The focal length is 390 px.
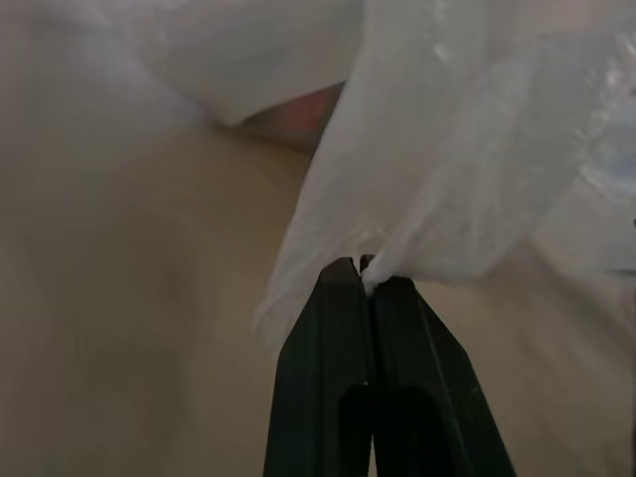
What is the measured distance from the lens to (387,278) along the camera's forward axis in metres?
0.08

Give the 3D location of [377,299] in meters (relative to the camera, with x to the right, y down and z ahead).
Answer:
(0.011, 0.011, 0.073)

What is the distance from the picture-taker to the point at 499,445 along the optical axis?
0.06 meters

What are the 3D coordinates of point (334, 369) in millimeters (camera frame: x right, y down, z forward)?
(3, 19, 58)

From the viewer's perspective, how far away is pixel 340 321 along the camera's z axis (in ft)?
0.22

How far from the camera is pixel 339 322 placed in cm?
6.6

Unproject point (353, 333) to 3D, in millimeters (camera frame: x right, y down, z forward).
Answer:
(6, 15, 64)

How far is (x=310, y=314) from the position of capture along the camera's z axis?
0.07 meters

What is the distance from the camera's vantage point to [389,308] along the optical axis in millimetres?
70

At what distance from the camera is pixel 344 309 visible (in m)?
0.07

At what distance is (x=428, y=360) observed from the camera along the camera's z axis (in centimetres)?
6.1

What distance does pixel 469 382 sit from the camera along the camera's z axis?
2.42 inches
